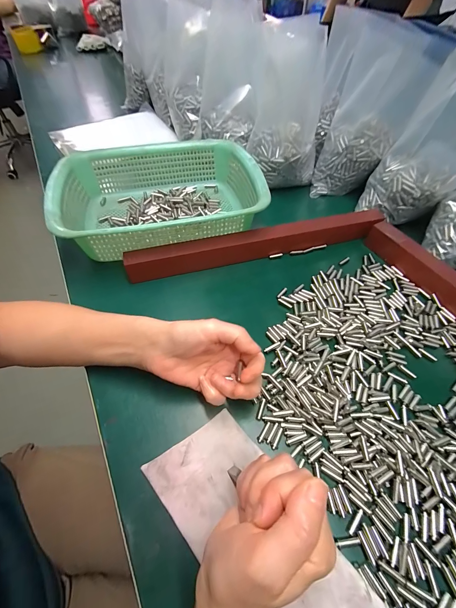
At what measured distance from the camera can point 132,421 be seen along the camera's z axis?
0.271 meters

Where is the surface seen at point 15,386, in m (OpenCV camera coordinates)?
(-0.492, 0.191, 0.621)

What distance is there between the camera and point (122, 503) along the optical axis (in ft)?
0.741

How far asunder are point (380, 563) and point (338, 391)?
0.134 m

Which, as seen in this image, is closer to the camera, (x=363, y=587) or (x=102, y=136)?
(x=363, y=587)

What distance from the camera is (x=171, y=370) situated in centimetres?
25.1

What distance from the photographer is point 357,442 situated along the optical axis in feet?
0.813

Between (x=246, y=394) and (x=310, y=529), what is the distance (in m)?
0.111

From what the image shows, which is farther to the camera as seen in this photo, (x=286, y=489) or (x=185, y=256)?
(x=185, y=256)

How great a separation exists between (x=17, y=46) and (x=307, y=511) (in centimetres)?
168.2

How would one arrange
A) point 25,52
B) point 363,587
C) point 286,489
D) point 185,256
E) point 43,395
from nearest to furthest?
1. point 286,489
2. point 363,587
3. point 185,256
4. point 43,395
5. point 25,52

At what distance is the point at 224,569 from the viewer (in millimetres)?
140

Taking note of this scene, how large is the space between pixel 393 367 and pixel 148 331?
0.274 m

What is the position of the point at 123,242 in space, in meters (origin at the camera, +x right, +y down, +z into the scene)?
(-0.138, -0.081, 0.353)

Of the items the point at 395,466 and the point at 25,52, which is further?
the point at 25,52

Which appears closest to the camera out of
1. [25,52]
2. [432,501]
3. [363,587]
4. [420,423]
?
[363,587]

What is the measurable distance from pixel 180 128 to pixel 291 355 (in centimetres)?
58.2

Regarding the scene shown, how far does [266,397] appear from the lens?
0.911ft

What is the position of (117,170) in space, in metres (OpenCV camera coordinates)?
(-0.243, -0.296, 0.595)

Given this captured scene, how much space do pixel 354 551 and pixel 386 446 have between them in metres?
0.089

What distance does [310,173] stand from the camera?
1.683ft

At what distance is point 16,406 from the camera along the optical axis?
0.618 m

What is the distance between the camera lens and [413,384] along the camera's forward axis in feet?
0.940
